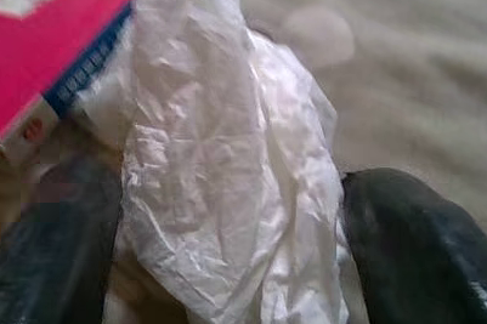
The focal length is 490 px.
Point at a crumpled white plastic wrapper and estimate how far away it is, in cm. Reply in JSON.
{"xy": [227, 200], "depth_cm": 9.5}
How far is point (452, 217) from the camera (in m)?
0.07
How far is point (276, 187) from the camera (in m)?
0.10
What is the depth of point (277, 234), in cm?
9.3
